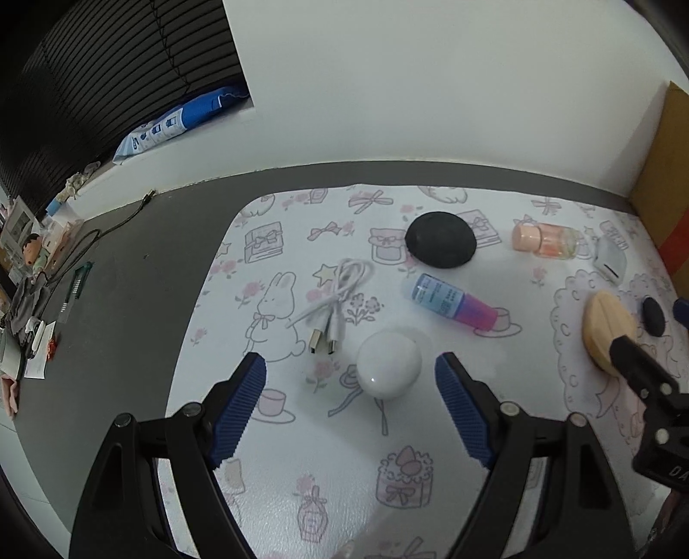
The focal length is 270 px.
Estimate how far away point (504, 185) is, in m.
0.23
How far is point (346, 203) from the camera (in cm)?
23.2
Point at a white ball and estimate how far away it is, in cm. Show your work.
Position in the image: (389, 365)
Edge pixels: (356, 359), (420, 372)
Size in the image = sqrt((420 - 356)^2 + (372 - 359)^2) = 65 px
True size ≈ 3.3 cm
Distance = focal length * true size / size in the image = 270 * 3.3 / 65 = 13.7 cm
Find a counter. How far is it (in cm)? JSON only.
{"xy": [430, 494], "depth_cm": 10.5}
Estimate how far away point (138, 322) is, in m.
0.19
